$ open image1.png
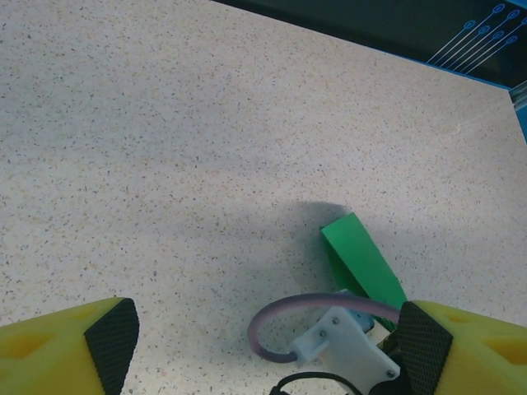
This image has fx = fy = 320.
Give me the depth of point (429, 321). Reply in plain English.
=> In camera coordinates, point (429, 321) has a depth of 76 millimetres.
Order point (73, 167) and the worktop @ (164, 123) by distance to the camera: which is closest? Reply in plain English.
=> Comparing point (73, 167) with the worktop @ (164, 123), the nearer to the camera is point (73, 167).
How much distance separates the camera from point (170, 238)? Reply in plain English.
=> Measured from the camera, point (170, 238) is 344 millimetres away.
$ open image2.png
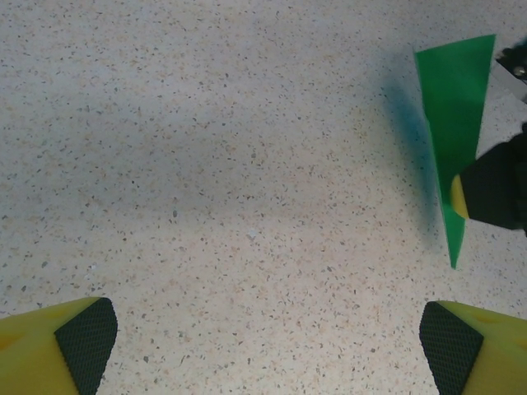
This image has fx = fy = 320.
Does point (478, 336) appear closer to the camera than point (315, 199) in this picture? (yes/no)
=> Yes.
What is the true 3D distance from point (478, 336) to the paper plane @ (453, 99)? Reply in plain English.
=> The real-world distance between point (478, 336) and the paper plane @ (453, 99) is approximately 271 millimetres.
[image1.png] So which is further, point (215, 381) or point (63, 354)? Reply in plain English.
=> Between point (215, 381) and point (63, 354), the one lying at greater depth is point (215, 381).
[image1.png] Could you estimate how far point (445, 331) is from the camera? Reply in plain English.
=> Looking through the camera, point (445, 331) is about 70 millimetres away.
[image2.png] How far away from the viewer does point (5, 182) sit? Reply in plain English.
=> Point (5, 182) is at a depth of 231 millimetres.
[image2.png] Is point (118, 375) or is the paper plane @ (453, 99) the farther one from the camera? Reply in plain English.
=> Comparing how far point (118, 375) and the paper plane @ (453, 99) are from the camera, the farther is the paper plane @ (453, 99).
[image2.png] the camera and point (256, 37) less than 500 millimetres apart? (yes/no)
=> Yes.
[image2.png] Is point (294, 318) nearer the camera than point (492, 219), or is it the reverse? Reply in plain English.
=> Point (294, 318) and point (492, 219) differ in depth, and the closer of them is point (492, 219).
